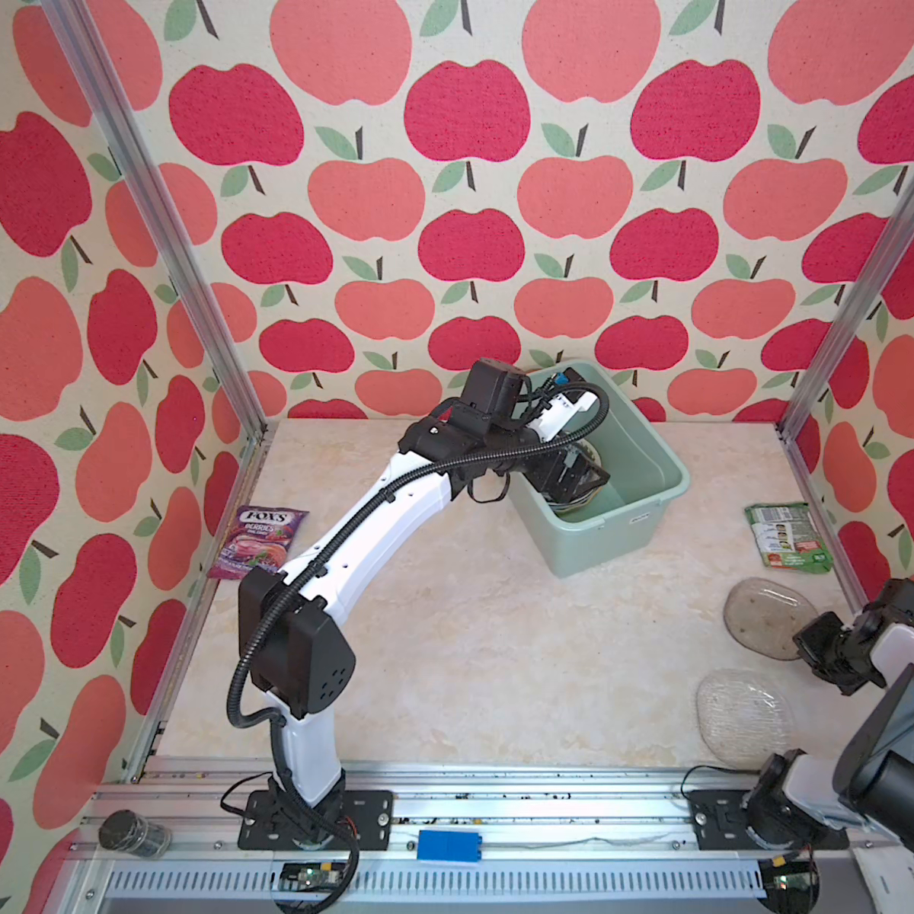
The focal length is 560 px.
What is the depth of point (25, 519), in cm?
65.7
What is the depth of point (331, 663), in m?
0.489
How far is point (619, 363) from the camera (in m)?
1.160
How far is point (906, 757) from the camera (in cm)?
43.7
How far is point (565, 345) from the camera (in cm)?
112.7
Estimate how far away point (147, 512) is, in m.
0.895
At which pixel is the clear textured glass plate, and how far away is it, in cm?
(715, 704), 85.4 cm
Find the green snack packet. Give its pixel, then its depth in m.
(804, 548), 1.021 m
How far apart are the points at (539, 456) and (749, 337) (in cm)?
67.0
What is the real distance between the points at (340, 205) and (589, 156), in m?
0.408
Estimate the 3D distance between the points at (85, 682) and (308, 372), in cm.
66.7
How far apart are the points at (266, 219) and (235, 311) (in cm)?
20.5
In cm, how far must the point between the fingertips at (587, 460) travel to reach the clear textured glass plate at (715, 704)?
43.4
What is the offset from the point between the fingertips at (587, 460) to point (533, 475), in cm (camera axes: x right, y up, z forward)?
-7.9, -2.1, -6.2
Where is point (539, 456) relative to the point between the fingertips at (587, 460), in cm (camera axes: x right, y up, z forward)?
-7.3, 0.2, -8.1
